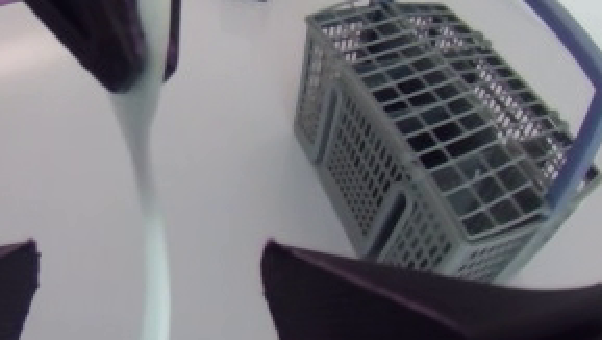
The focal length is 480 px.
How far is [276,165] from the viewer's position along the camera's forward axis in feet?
1.354

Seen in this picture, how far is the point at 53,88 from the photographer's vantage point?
0.435 m

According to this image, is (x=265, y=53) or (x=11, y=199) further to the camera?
(x=265, y=53)

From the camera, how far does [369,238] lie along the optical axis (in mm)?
354

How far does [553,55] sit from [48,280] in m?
0.698

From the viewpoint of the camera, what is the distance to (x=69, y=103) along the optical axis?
424 mm

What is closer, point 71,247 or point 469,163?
point 469,163

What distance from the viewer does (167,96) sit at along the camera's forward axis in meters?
0.449

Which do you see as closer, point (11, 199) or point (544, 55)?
point (11, 199)

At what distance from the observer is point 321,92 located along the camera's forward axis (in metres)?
0.372

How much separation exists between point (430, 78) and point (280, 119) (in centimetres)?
16.7

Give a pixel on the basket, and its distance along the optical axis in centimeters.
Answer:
[448,136], 29.5 centimeters

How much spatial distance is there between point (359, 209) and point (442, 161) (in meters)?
0.100

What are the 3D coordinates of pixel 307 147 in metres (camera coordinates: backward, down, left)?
(-0.420, -0.020, -0.006)

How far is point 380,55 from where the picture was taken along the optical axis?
334 millimetres

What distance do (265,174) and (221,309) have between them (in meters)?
0.129

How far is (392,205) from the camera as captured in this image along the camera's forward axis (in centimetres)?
32.4

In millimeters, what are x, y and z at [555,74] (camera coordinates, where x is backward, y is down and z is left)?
(-594, -120, -370)

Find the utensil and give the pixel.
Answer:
(148,176)
